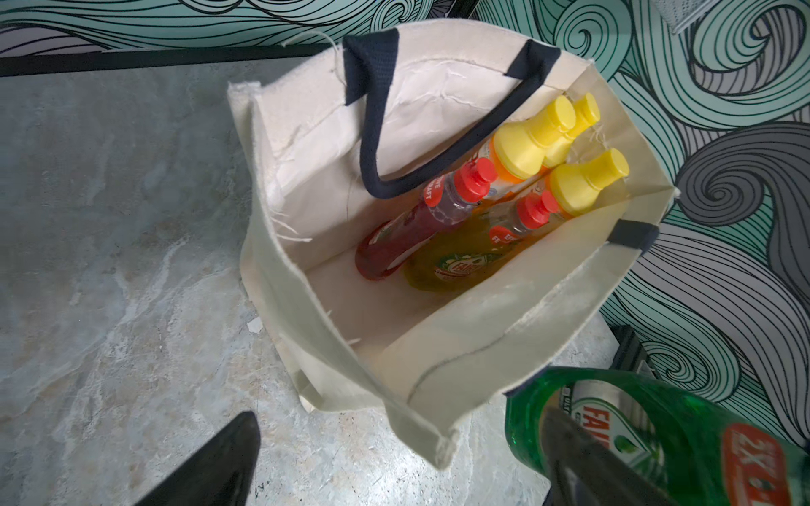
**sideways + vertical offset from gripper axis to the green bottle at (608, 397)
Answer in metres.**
Shift 0.161 metres right and 0.099 metres down.

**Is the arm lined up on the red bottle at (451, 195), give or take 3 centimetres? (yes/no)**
No

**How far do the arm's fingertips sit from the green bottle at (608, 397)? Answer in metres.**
Estimated at 0.208 metres.

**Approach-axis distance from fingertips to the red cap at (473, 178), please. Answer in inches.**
Approx. 6.8 inches.

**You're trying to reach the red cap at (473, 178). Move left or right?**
From what I can see, right.

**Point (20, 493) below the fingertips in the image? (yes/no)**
Yes.

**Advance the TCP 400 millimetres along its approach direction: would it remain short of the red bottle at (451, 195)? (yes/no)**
No

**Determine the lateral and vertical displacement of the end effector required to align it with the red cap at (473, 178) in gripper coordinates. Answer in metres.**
Shift 0.061 metres right and 0.038 metres up.

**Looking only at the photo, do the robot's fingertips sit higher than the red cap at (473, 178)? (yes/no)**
No.

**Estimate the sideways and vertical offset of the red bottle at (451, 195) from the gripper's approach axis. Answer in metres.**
Shift 0.044 metres right and 0.024 metres up.

